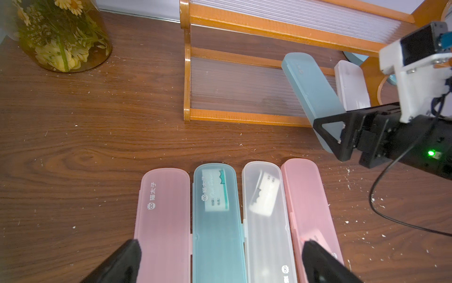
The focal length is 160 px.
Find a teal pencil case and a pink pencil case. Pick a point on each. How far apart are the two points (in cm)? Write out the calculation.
Teal pencil case: at (219, 252), depth ≈ 22.9 cm
Pink pencil case: at (162, 223), depth ≈ 22.9 cm
Difference in the image plane ≈ 9.0 cm
Depth difference = 22.9 - 22.9 = 0.0 cm
Straight-line distance = sqrt(difference in the image plane^2 + depth difference^2) = sqrt(9.0^2 + 0.0^2) = 9.0 cm
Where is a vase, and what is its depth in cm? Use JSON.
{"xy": [60, 31], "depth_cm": 26.5}
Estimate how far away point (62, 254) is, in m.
0.207
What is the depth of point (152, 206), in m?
0.234
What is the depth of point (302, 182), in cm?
30.1
